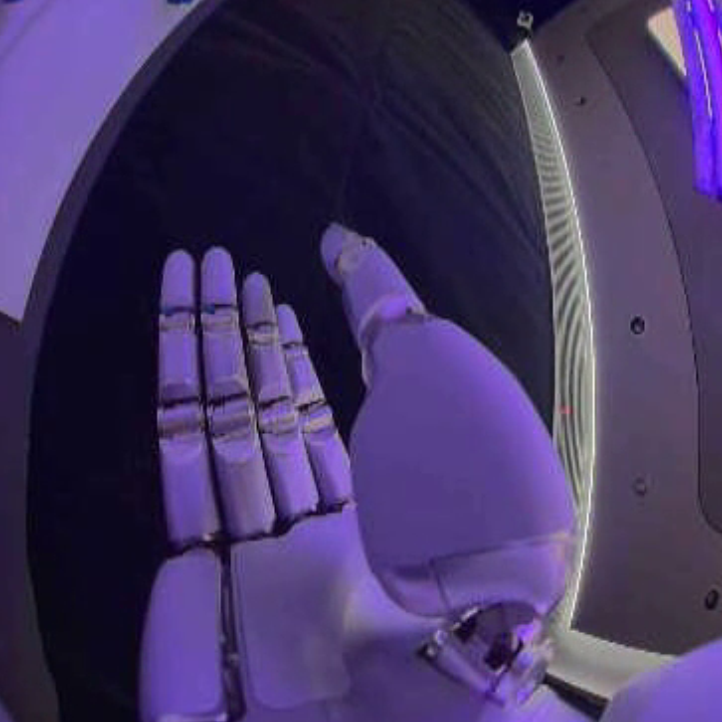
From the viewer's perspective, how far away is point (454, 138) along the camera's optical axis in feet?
3.173

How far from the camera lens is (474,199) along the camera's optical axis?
984mm

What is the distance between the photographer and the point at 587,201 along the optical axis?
1.241 meters

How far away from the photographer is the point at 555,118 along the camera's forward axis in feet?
4.585

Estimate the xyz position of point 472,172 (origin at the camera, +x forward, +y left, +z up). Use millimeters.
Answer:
(1004, -487, 665)

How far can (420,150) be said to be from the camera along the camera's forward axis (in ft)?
2.792

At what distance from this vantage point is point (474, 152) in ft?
3.385

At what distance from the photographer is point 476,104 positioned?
111.6 cm

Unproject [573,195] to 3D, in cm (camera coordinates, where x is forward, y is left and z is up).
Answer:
(131.9, -142.0, 88.2)

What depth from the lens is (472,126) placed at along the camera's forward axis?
1.058m

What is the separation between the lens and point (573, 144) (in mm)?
1299
